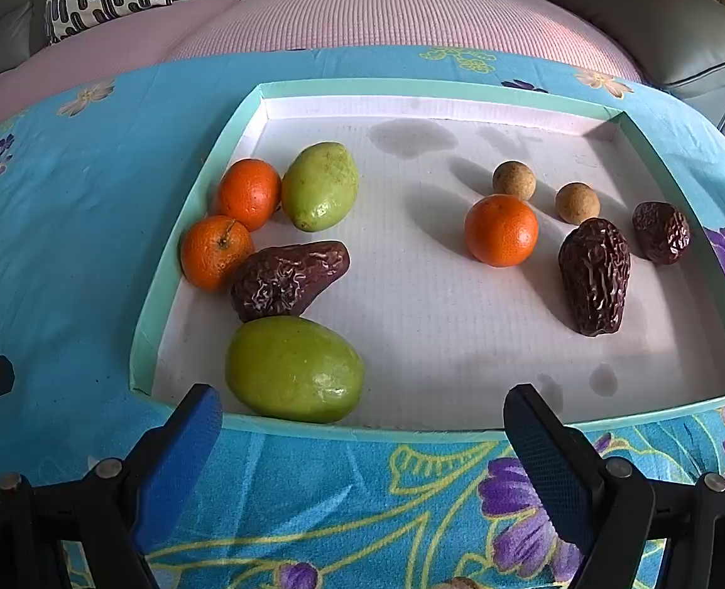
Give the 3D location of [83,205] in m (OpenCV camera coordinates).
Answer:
(-0.211, -0.066, 0.230)

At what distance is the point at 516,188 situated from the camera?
19.3 centimetres

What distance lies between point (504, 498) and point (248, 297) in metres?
0.129

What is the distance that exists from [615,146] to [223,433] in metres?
0.336

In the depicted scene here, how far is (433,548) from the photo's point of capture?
118 mm

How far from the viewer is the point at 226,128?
0.710ft

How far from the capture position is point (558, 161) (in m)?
0.237

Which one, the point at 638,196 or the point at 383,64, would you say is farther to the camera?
the point at 383,64

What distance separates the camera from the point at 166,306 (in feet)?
0.523

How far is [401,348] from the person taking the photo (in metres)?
0.164

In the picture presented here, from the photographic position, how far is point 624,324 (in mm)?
166

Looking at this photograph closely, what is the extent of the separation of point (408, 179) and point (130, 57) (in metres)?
0.559

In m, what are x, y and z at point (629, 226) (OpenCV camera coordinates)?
(0.172, -0.042, 0.202)

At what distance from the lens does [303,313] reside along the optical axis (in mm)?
174

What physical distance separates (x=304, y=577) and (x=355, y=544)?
0.023 m

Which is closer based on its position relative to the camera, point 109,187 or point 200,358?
point 200,358

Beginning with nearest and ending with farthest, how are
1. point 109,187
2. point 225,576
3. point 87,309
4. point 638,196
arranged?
point 225,576, point 87,309, point 638,196, point 109,187
